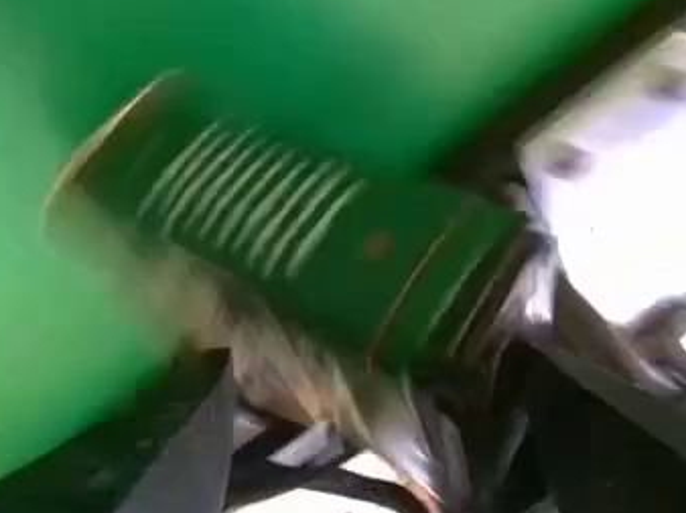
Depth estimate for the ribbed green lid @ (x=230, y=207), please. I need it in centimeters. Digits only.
12.0
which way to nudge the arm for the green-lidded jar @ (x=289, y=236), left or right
left
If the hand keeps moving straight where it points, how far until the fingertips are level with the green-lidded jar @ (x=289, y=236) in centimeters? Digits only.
1.2
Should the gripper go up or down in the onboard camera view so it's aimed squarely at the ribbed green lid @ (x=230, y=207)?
up
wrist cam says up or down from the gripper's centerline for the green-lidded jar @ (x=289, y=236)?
up
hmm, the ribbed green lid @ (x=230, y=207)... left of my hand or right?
left
